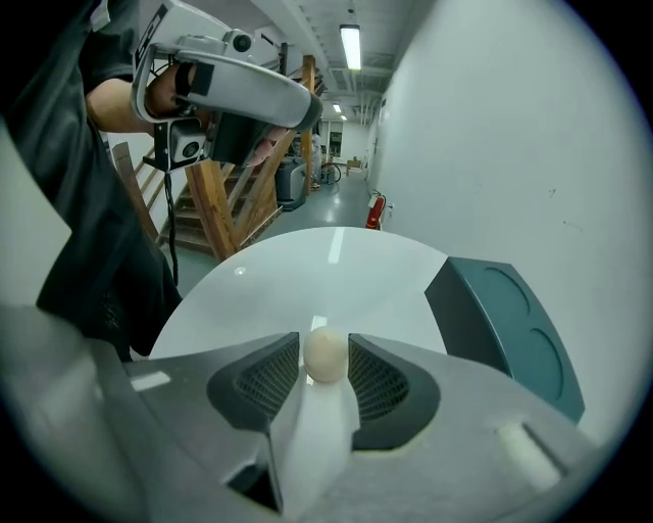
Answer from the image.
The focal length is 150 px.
Comparing the spot at (403, 338) and the small cream makeup sponge near (328, 355), the more distant object is the spot at (403, 338).
Of the spot at (213, 333) and the spot at (414, 257), the one sitting further away is the spot at (414, 257).
The distance from the camera to the spot at (332, 132) is 383.0 cm.
